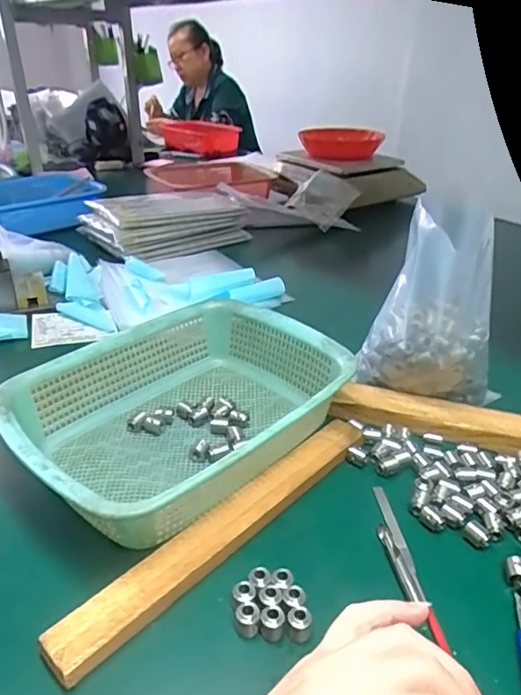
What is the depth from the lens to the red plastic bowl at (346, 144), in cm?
129.7
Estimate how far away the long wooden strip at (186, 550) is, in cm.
42.3
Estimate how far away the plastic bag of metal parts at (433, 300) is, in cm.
54.5
